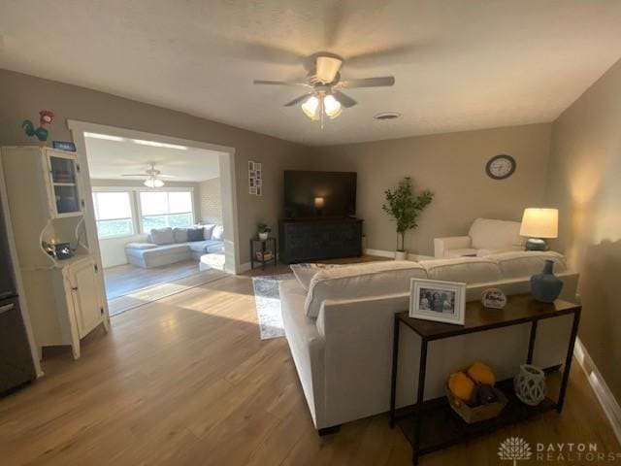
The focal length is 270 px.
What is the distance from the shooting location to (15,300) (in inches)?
72.8

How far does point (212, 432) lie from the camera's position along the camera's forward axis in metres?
1.55

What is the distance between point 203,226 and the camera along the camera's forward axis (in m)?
7.14

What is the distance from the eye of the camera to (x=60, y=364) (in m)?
2.17

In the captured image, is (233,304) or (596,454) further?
(233,304)

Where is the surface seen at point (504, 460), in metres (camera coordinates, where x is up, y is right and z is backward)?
(-1.17, 0.99, -1.37)

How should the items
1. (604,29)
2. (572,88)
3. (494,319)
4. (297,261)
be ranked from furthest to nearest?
(297,261) > (572,88) > (604,29) > (494,319)

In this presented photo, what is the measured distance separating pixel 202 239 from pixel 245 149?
3.44 metres

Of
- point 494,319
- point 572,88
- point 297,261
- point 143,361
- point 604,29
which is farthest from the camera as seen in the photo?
point 297,261

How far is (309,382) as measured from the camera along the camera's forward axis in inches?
59.2

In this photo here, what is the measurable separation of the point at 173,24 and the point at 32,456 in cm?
254

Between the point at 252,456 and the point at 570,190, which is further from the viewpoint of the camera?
the point at 570,190

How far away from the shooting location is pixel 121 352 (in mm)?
2326

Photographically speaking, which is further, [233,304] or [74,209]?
[233,304]

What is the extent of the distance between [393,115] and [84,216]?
3698 mm

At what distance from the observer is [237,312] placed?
10.2 ft

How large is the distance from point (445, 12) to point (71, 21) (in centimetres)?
219

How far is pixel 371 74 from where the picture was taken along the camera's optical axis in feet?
7.68

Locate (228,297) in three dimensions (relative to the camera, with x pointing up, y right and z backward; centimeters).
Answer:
(-85, -108, -352)

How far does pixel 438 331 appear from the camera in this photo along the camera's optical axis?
124 cm

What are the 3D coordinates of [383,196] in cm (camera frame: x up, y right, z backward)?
(75, 152, -554)

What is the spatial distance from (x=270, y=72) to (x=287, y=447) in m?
2.66

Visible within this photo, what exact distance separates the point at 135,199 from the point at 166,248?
1.77m
